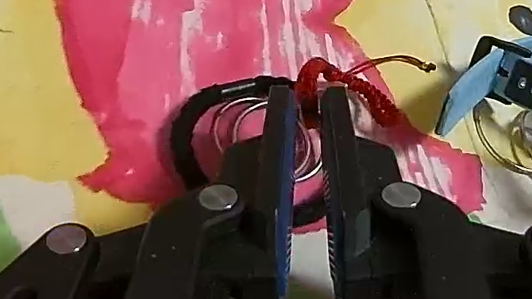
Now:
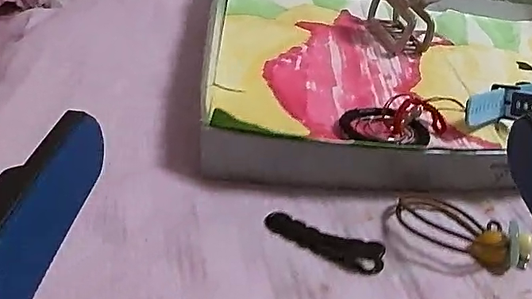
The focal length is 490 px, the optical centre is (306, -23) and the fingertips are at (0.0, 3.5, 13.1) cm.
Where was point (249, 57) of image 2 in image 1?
out of view
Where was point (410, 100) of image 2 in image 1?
[320, 63]
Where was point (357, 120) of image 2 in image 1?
[214, 112]
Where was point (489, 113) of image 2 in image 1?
[474, 99]
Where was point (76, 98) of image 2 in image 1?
out of view
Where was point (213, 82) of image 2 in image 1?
out of view
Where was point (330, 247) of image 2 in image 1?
out of view
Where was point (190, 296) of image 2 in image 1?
out of view
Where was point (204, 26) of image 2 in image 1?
out of view
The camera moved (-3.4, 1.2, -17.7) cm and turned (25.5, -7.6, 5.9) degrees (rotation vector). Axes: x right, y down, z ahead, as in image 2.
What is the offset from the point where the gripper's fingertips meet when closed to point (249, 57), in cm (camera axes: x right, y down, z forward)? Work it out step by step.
Match in image 1: out of view, so can't triangulate
Depth ~ 33.8 cm
Right of the camera = (x - centre x) * depth / focal length = (249 - 306) * 33.8 / 490 = -3.9 cm
Down from the camera = (y - centre y) * depth / focal length = (57 - (-23)) * 33.8 / 490 = 5.5 cm
Offset = (right, down, depth) - fingertips = (-3.9, 5.5, 33.8) - (0.0, 3.5, 13.1) = (-3.9, 2.0, 20.7) cm
Between the fingers? no
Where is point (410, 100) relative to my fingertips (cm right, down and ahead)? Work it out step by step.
Match in image 1: (320, 63)
Lens distortion: small
Without the rotation = (320, 63) rotated by (-25.5, 7.6, -5.9) degrees = (421, 323)
Shift in y = 323 - 100 = 223 px
Pixels from centre = 323 - (-23) = 346 px
Depth = (focal length * move down - pixels from centre * move ahead) / shift = (490 * 1.2 - 346 * (-17.7)) / 223 = (588 - (-6124.2)) / 223 = 6712.2 / 223 = 30.1 cm
Right of the camera ~ 6.6 cm
Down from the camera ~ 7.8 cm
Offset = (right, down, depth) - fingertips = (6.6, 7.8, 30.1) - (0.0, 3.5, 13.1) = (6.6, 4.3, 17.0) cm
Between the fingers? no
